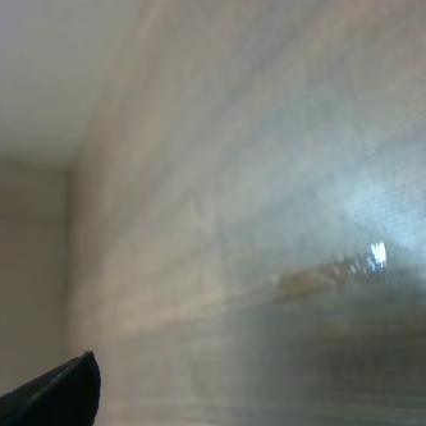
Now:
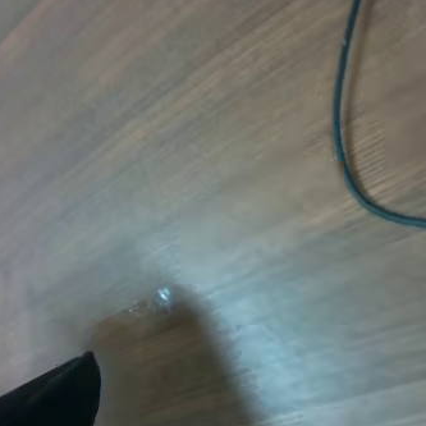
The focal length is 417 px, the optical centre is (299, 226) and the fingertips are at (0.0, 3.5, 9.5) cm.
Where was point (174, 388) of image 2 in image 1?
[391, 384]
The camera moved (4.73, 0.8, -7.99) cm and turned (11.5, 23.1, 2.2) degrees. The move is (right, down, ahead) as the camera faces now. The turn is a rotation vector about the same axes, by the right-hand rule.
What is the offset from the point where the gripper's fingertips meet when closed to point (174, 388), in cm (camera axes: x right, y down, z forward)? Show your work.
Same point in image 1: (391, 384)
Lens distortion: small
Without the rotation = (391, 384) rotated by (-11.5, -23.1, -2.2) degrees = (229, 487)
Parallax in y = 487 − 388 = 99 px
Pixels from centre = 487 − 226 = 261 px
Depth = (focal length × move down − pixels from centre × move ahead) ÷ parallax = (417 × 0.8 − 261 × (-7.99)) ÷ 99 = (333.6 − (-2085.39)) ÷ 99 = 2418.99 ÷ 99 = 24.4 cm
Right of the camera = (x − centre x) × depth ÷ focal length = (174 − 299) × 24.4 ÷ 417 = -7.3 cm
Down from the camera = (y − centre y) × depth ÷ focal length = (388 − 226) × 24.4 ÷ 417 = 9.5 cm
Offset = (right, down, depth) − fingertips = (-7.3, 9.5, 24.4) − (0.0, 3.5, 9.5) = (-7.3, 6.0, 14.9) cm
Would the fingertips close on that exact spot? no
